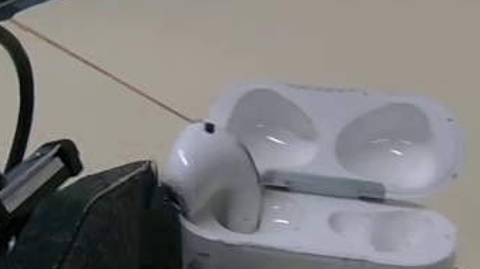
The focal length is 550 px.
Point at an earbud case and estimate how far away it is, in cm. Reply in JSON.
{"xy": [359, 259], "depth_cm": 10.0}
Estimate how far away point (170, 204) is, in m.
0.11
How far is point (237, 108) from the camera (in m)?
0.12
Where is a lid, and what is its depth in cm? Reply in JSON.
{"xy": [393, 140], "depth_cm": 12.1}
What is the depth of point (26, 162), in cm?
15.9
